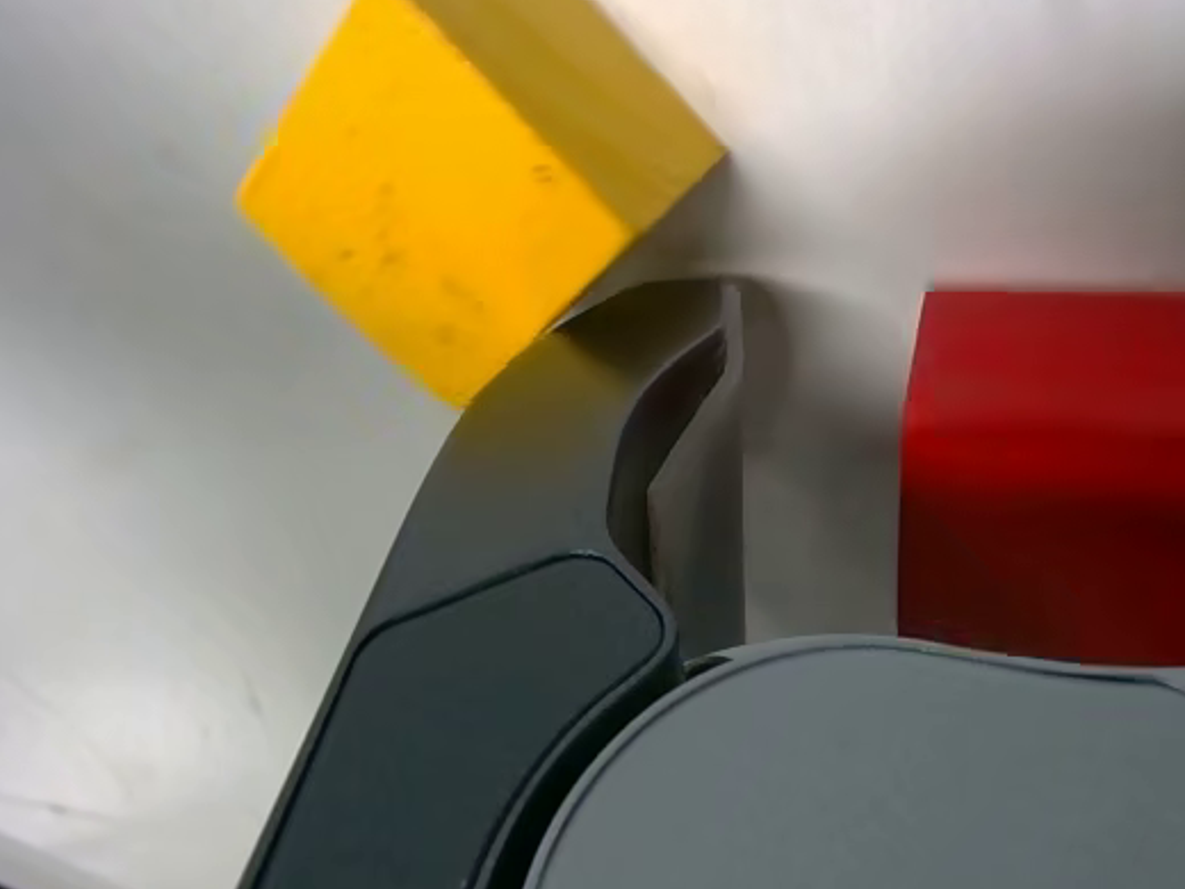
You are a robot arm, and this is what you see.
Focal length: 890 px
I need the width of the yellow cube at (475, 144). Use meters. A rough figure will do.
0.05 m.
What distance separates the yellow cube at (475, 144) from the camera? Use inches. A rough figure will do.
4 in.
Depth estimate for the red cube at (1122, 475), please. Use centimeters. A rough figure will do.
10 cm.
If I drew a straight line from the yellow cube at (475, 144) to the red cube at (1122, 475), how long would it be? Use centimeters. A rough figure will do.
8 cm.
